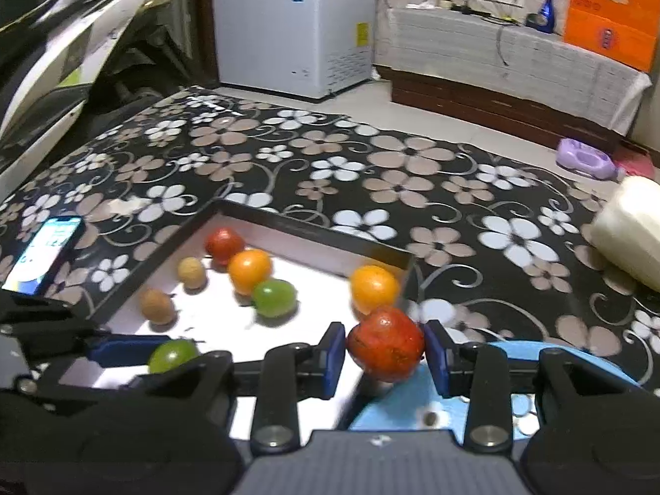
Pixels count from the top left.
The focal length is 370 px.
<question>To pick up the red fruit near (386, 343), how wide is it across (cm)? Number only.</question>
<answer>2.7</answer>
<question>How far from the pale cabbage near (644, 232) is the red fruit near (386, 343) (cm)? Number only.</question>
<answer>25.6</answer>
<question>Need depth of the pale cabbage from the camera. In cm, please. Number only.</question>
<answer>25.4</answer>
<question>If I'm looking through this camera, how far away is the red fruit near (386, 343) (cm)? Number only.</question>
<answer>13.1</answer>
